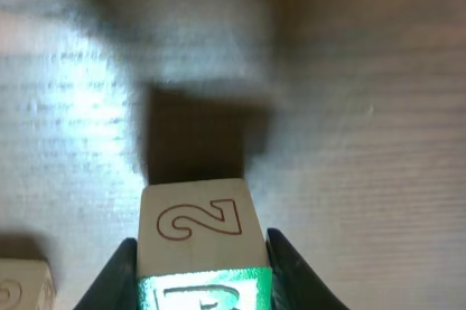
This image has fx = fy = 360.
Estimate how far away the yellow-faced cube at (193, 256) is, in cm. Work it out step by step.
Real size ≈ 3.0 cm
Edges: (138, 256), (267, 256)
Apparent size = 267 - 138 = 129 px
Distance = focal length · real size / apparent size = 360 · 3.0 / 129 = 8.4 cm
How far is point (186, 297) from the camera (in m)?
0.082
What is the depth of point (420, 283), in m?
0.157
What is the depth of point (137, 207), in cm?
11.6
